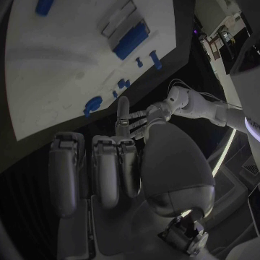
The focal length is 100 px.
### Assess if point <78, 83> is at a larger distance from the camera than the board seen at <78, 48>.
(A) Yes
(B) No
(A) Yes

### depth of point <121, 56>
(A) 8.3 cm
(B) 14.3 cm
(B) 14.3 cm

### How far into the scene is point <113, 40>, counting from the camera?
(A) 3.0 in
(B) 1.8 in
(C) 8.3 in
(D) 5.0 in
(D) 5.0 in

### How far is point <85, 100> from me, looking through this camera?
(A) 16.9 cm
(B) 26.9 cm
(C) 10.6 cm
(B) 26.9 cm

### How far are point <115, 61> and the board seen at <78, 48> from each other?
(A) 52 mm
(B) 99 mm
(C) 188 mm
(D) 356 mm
(B) 99 mm

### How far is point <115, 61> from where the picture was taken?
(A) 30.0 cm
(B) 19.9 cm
(B) 19.9 cm

